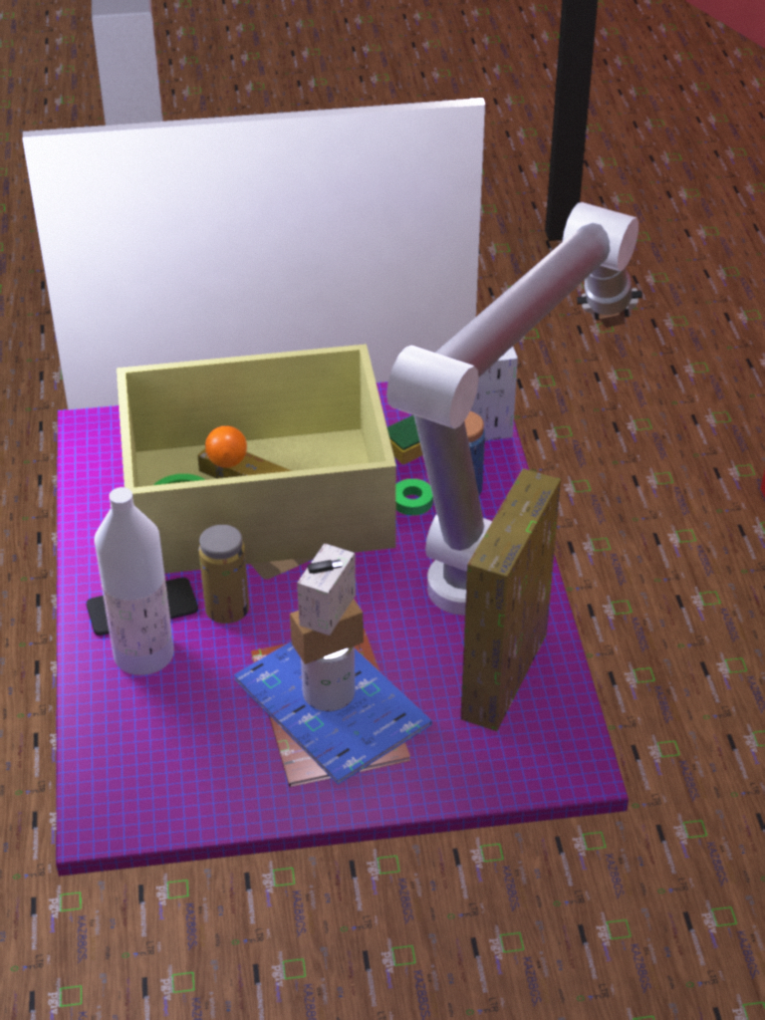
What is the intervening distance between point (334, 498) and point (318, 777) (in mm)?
451

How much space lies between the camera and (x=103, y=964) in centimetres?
309.3

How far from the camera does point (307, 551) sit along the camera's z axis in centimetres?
261.5

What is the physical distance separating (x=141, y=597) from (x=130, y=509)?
0.14 metres

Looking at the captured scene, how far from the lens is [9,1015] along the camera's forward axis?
9.903 feet

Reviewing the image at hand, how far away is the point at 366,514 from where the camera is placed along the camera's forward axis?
2582 mm

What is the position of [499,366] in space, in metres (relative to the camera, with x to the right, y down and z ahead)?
(0.187, -0.230, 2.722)

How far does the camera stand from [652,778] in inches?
133.88

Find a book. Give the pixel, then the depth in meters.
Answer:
(342, 729), 2.348 meters

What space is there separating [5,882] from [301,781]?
1.15 m

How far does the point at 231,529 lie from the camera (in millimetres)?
2455

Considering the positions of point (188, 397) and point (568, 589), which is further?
point (568, 589)

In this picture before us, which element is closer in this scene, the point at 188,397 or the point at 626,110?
the point at 188,397

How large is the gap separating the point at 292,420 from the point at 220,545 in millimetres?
435

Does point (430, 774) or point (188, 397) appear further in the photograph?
point (188, 397)

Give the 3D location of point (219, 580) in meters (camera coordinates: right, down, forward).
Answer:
(-0.235, 0.101, 2.453)

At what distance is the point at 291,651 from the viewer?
245.4 cm

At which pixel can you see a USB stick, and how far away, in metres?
[324, 566], 2.212 metres

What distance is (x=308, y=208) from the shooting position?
3010 millimetres
